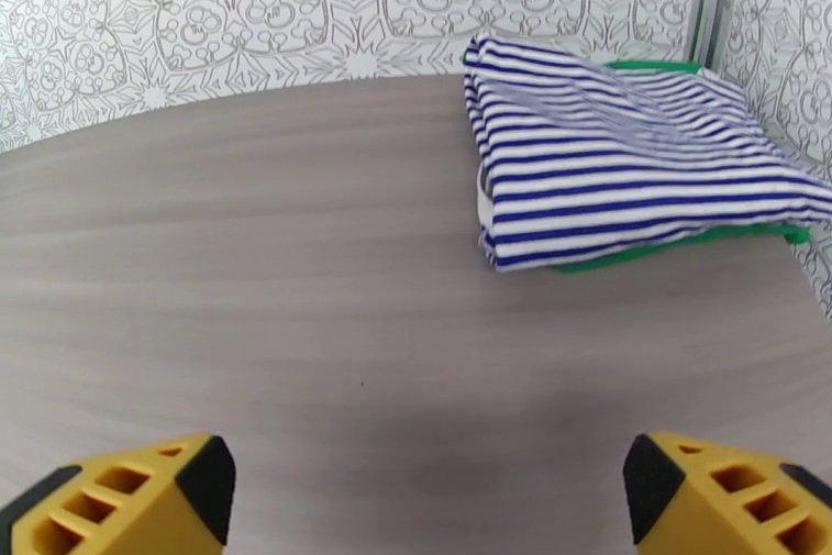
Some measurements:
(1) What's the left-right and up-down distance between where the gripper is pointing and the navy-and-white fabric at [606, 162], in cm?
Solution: Needs 8.6 cm right and 1.5 cm up to point at the navy-and-white fabric.
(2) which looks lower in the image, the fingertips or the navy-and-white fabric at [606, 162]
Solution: The fingertips are lower in the image.
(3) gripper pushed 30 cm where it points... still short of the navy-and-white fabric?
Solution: nope
